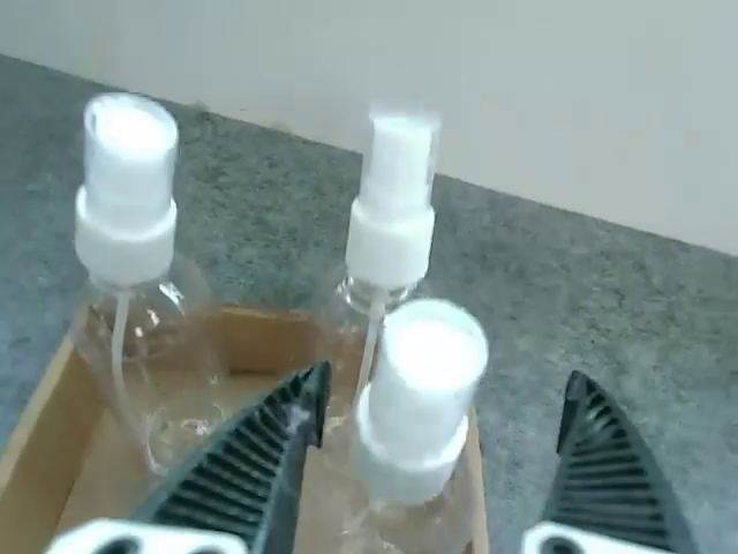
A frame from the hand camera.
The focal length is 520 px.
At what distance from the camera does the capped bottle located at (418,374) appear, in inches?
3.3 in.
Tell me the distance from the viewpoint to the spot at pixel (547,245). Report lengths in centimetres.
32.3 cm.
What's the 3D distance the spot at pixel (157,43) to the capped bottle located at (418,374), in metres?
0.362 m.
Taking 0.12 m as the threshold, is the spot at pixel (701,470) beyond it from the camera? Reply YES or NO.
YES.
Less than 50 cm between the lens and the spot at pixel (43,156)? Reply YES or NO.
YES.
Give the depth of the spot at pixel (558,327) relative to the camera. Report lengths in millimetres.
280 mm.
